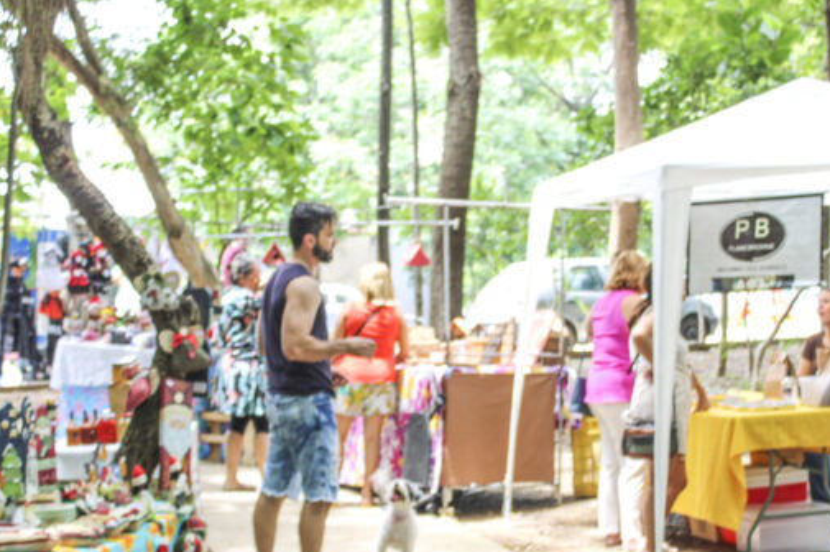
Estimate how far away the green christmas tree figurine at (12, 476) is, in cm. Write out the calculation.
Edges: (9, 444), (14, 501)
Actual span ≈ 19.4 cm
Span in pixels = √((14 - 9)² + (501 - 444)²) = 57 px
Focal length ≈ 1240 px
Depth = focal length · actual span / span in pixels = 1240 · 19.4 / 57 = 422.0 cm
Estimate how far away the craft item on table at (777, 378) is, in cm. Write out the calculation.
Edges: (787, 352), (766, 398)
Actual span ≈ 29.7 cm
Span in pixels = √((787 - 766)² + (398 - 352)²) = 51 px
Depth = focal length · actual span / span in pixels = 1240 · 29.7 / 51 = 722.1 cm
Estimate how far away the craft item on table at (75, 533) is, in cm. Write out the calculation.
Edges: (53, 534), (105, 533)
Actual span ≈ 16.0 cm
Span in pixels = √((105 - 53)² + (534 - 533)²) = 52 px
Depth = focal length · actual span / span in pixels = 1240 · 16.0 / 52 = 381.5 cm
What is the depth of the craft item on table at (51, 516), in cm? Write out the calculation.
Edges: (26, 516), (77, 513)
Actual span ≈ 16.9 cm
Span in pixels = √((77 - 26)² + (516 - 513)²) = 51 px
Depth = focal length · actual span / span in pixels = 1240 · 16.9 / 51 = 410.9 cm
